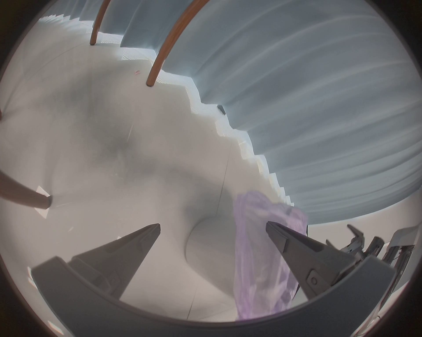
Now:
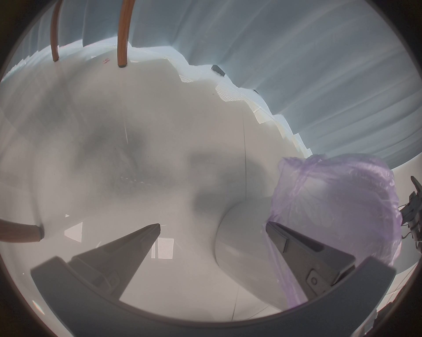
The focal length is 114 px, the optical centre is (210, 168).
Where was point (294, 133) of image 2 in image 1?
[271, 172]
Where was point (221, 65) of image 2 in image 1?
[225, 106]
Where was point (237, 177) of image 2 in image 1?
[212, 199]
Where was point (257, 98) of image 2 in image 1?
[247, 138]
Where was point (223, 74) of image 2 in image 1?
[224, 113]
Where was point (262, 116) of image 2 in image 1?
[247, 153]
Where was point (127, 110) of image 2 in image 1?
[145, 127]
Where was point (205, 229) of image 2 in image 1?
[180, 230]
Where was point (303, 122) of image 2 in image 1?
[280, 165]
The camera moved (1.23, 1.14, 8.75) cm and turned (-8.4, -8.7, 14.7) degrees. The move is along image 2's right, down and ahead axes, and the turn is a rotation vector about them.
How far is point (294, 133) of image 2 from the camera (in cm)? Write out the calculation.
Match in image 1: (271, 172)
Lens distortion: too large to triangulate
Depth ≈ 51.9 cm
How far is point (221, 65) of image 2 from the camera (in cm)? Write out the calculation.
Match in image 1: (225, 106)
Lens distortion: too large to triangulate
Depth ≈ 32.8 cm
